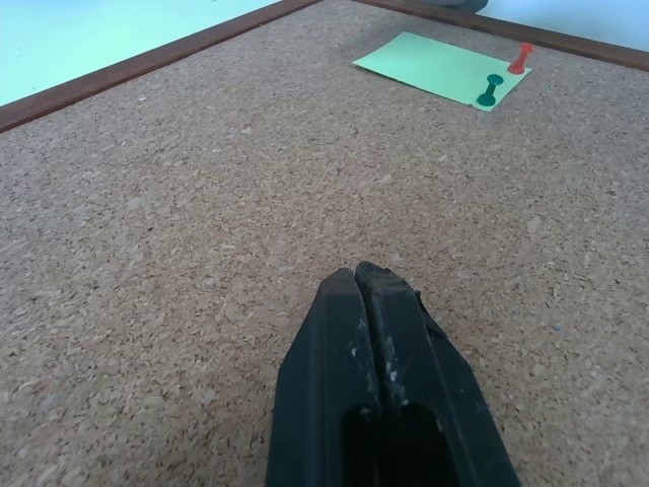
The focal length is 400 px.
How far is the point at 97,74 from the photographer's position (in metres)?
0.191

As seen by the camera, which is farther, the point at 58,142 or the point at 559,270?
the point at 58,142

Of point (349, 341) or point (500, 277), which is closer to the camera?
point (349, 341)

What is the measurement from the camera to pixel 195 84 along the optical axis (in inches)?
7.31

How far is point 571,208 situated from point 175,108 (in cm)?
15.9

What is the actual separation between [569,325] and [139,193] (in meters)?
0.135

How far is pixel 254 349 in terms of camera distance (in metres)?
0.096

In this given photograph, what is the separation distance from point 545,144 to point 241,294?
0.128 meters

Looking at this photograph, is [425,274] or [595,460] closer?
[595,460]

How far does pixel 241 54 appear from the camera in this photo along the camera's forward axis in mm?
209

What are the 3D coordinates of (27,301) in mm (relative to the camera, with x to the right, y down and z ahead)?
(-80, 15, 105)

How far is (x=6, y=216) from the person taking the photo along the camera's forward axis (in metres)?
0.127

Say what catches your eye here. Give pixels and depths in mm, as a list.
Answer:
- red pin (522, 59): 193 mm
- green pin (491, 89): 169 mm

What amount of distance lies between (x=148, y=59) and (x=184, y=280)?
15.0cm

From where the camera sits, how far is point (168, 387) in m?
0.090

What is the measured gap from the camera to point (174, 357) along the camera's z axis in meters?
0.095

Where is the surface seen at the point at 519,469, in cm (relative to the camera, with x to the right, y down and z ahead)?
(3.9, 4.5, 7.9)

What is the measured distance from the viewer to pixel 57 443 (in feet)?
0.270
